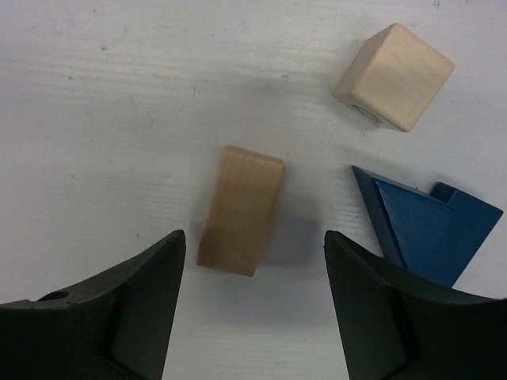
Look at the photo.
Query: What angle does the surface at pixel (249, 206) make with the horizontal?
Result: ~2°
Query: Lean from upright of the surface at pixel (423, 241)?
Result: ~89°
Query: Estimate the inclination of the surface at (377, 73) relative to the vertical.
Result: ~68°
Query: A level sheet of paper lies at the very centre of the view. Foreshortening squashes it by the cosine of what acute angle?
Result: ~16°
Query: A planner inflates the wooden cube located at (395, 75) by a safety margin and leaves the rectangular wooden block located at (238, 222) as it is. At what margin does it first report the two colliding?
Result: ~1.4 inches
